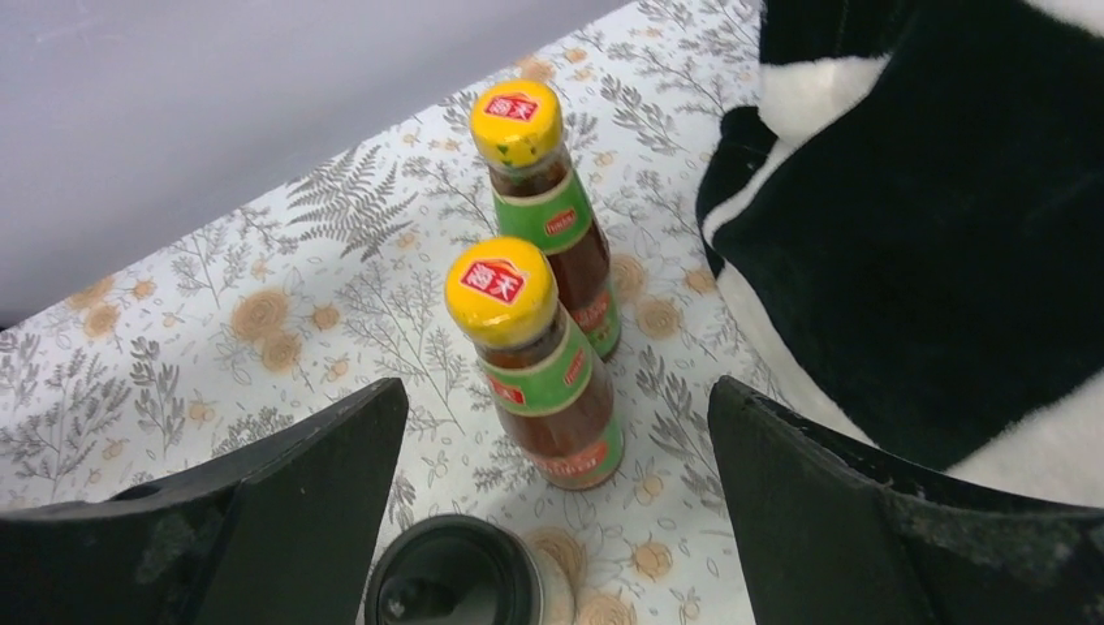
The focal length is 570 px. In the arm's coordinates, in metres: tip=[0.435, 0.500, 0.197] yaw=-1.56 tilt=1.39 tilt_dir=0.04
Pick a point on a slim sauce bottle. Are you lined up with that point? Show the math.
Slim sauce bottle: at (542, 365)
Spot straight below the gripper: (612, 517)
Gap right in the picture ≈ -0.009 m
Gap up in the picture ≈ 0.020 m
Picture right, in the arm's axes = (cos(yaw), sin(yaw)) = (cos(-1.56), sin(-1.56)) = (0.011, -1.000)
Picture up, in the arm's axes = (-sin(yaw), cos(yaw)) = (1.000, 0.011)
Move = gap right × picture right + gap up × picture up = -0.009 × (0.011, -1.000) + 0.020 × (1.000, 0.011) = (0.020, 0.009) m
Goal = tip + move = (0.435, 0.500) + (0.020, 0.009) = (0.455, 0.509) m
Length of the move = √(0.020² + 0.009²) = 0.022 m
Lined up (within 0.02 m)? 0.022 ≥ 0.02, so no
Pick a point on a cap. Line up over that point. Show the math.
Cap: at (516, 111)
Spot straight below the gripper: (612, 517)
Gap right in the picture ≈ -0.013 m
Gap up in the picture ≈ 0.101 m
Picture right, in the arm's axes = (cos(yaw), sin(yaw)) = (cos(-1.56), sin(-1.56)) = (0.011, -1.000)
Picture up, in the arm's axes = (-sin(yaw), cos(yaw)) = (1.000, 0.011)
Move = gap right × picture right + gap up × picture up = -0.013 × (0.011, -1.000) + 0.101 × (1.000, 0.011) = (0.101, 0.014) m
Goal = tip + move = (0.435, 0.500) + (0.101, 0.014) = (0.536, 0.514) m
Length of the move = √(0.101² + 0.014²) = 0.102 m
Already lined up (within 0.02 m)? 0.102 ≥ 0.02, so no
